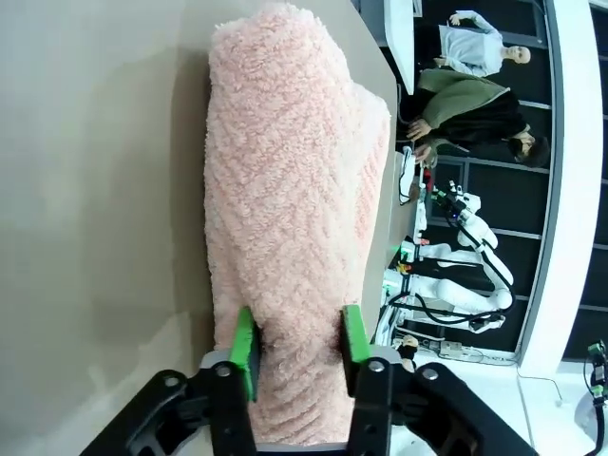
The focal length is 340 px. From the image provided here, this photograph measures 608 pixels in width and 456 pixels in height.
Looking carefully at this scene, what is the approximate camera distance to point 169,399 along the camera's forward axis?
0.285 ft

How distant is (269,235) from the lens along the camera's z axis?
0.450ft

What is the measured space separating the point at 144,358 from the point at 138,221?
0.060m

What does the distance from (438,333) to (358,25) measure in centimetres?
510.0

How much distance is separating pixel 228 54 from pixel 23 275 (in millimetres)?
112

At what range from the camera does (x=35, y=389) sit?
0.268 feet

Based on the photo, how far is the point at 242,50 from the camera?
0.124 metres

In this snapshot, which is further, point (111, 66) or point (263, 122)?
point (263, 122)

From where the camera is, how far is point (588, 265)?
3.350 metres

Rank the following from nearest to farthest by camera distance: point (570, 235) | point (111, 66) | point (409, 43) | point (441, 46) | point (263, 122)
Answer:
point (111, 66) < point (263, 122) < point (409, 43) < point (441, 46) < point (570, 235)

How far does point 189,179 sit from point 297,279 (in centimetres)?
6.7

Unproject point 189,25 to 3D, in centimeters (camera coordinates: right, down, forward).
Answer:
(-5.1, -9.3, 12.9)

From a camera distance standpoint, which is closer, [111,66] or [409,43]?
[111,66]

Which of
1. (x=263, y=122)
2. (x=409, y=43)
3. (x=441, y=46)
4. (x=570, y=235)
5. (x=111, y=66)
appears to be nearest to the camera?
(x=111, y=66)

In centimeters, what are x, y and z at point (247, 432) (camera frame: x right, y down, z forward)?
(-1.4, 5.2, 7.9)

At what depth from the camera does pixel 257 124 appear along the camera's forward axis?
0.427 feet

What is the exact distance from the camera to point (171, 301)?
0.148 metres

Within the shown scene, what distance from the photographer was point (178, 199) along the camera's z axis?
14.5 centimetres

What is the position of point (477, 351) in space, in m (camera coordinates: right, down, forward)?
(2.565, 1.743, 4.417)

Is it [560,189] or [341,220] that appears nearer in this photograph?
[341,220]

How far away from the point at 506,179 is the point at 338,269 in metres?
4.757

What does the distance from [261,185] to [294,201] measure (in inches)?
0.58

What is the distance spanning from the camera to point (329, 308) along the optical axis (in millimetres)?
148
